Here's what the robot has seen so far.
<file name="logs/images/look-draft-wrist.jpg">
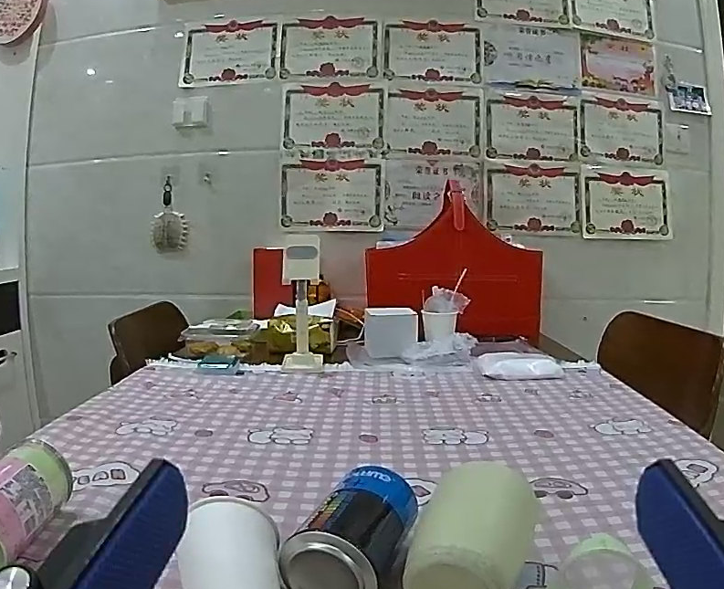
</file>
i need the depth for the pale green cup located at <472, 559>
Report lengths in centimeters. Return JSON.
{"result_cm": 29}
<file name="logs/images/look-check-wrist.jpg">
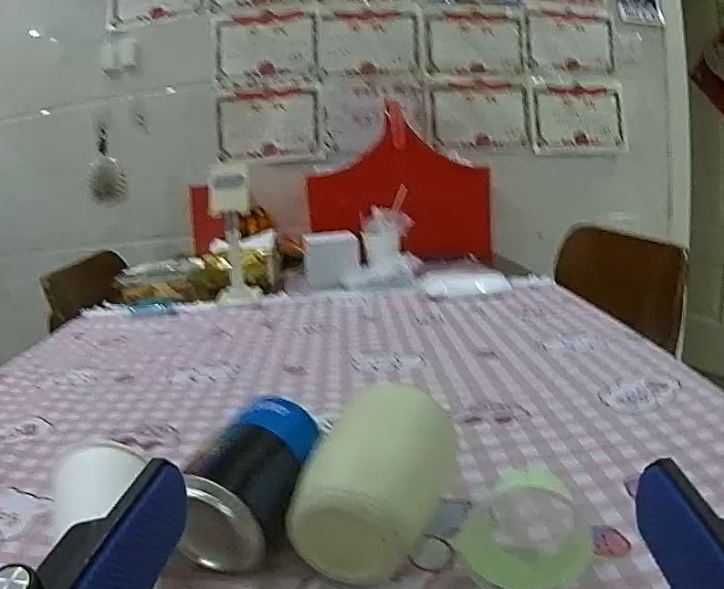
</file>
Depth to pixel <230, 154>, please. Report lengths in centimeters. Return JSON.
{"result_cm": 139}
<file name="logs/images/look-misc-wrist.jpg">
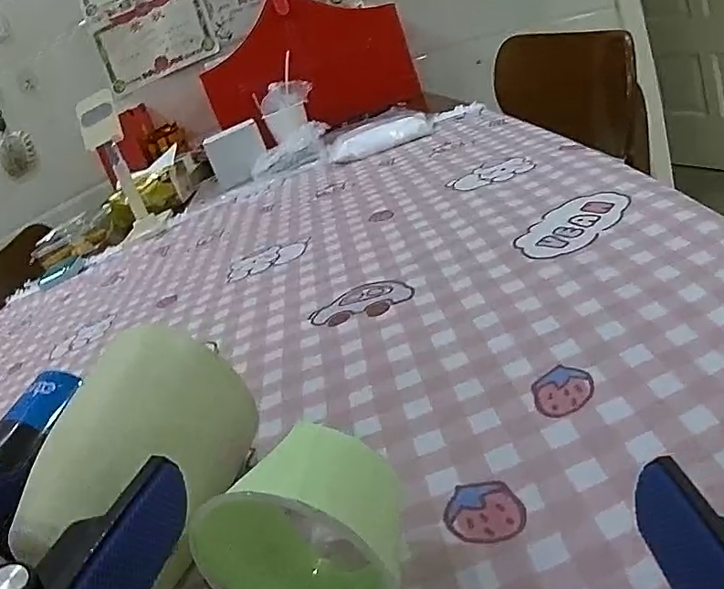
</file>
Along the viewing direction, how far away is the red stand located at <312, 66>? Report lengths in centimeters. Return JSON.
{"result_cm": 103}
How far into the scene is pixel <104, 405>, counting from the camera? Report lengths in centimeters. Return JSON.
{"result_cm": 19}
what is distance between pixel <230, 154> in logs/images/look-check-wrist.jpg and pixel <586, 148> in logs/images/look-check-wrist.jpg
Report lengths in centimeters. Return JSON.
{"result_cm": 94}
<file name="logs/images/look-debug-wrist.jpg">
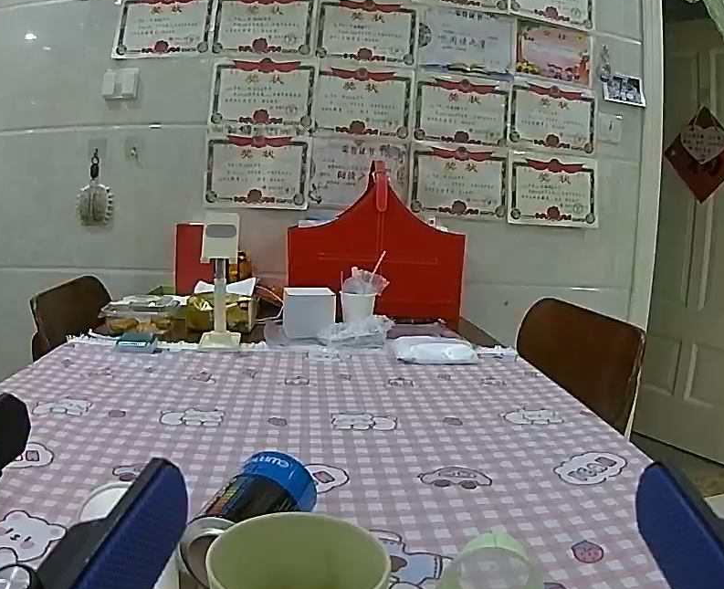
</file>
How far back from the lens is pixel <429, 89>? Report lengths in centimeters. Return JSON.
{"result_cm": 145}
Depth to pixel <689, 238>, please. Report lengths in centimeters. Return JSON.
{"result_cm": 217}
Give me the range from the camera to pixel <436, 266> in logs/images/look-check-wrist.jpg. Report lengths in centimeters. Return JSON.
{"result_cm": 115}
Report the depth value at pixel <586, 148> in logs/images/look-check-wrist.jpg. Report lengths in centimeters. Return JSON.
{"result_cm": 141}
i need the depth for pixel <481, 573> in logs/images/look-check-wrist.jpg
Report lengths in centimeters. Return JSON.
{"result_cm": 26}
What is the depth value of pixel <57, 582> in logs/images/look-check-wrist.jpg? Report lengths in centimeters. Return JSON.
{"result_cm": 7}
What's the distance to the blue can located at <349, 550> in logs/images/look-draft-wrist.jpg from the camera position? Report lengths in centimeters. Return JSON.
{"result_cm": 31}
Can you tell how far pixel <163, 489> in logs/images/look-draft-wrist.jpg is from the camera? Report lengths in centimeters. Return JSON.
{"result_cm": 10}
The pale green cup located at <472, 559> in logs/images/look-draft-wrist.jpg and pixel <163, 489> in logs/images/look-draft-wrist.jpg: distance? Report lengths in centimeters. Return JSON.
{"result_cm": 24}
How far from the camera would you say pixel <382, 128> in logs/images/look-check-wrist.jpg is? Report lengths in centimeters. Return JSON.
{"result_cm": 139}
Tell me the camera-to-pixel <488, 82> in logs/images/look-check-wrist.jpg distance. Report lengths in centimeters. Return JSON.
{"result_cm": 137}
